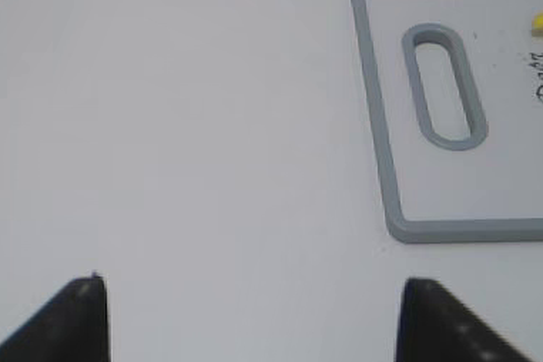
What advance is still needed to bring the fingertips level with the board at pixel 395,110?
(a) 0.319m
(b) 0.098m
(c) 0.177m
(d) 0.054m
a
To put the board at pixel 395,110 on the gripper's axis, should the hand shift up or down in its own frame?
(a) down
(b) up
a
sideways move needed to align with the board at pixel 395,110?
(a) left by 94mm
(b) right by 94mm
b
